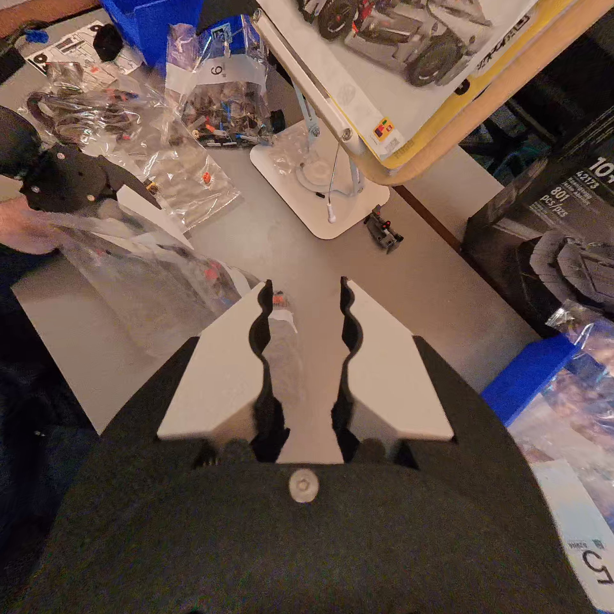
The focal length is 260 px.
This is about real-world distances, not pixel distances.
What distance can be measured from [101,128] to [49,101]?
79 mm

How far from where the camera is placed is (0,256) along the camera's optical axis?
1.093ft

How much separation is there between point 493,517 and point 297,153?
1.705 feet

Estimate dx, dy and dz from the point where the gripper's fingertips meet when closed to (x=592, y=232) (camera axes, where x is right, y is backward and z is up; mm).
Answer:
(314, -131, 67)

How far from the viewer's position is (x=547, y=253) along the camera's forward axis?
0.332 meters

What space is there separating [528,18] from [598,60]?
3.411ft

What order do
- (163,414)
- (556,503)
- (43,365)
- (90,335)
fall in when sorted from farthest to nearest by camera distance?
(43,365), (90,335), (556,503), (163,414)

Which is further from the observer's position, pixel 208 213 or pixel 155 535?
pixel 208 213

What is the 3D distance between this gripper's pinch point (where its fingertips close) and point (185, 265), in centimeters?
20.5

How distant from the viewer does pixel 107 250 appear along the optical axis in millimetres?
280

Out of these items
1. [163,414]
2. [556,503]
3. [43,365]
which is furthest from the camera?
[43,365]

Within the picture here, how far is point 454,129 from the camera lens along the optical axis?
9.02 inches

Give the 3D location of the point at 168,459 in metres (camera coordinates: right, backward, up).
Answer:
(-0.031, -0.057, -0.034)

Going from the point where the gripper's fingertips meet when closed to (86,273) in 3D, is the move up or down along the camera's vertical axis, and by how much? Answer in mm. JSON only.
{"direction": "up", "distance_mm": 32}

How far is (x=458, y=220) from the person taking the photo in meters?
0.458

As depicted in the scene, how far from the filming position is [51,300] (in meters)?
0.369

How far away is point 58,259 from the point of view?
0.385m

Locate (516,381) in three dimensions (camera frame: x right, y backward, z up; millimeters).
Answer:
(270, -331, -96)

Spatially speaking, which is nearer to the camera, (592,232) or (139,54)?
(592,232)

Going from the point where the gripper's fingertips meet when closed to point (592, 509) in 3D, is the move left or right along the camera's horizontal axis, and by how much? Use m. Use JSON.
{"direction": "right", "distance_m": 0.250}

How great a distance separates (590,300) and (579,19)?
293 mm

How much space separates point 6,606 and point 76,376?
12.63 inches

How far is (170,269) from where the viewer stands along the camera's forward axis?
303mm

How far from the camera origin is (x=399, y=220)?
1.472ft

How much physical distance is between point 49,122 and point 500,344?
0.807 meters

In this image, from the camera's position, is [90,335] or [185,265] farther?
[90,335]

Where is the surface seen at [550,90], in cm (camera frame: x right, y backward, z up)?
(81.5, -86.3, 72.5)
